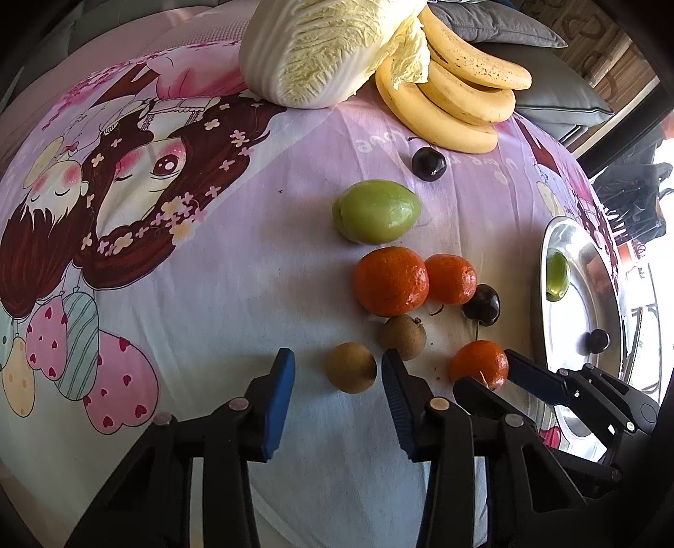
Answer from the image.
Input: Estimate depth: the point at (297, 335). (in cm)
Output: 13.5 cm.
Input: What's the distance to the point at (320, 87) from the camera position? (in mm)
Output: 150 mm.
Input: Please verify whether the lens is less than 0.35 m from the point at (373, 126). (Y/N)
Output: Y.
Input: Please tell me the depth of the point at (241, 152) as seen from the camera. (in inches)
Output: 6.2 in.
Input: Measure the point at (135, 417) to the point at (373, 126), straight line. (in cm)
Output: 27.3 cm.
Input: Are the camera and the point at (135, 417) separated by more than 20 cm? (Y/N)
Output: N.
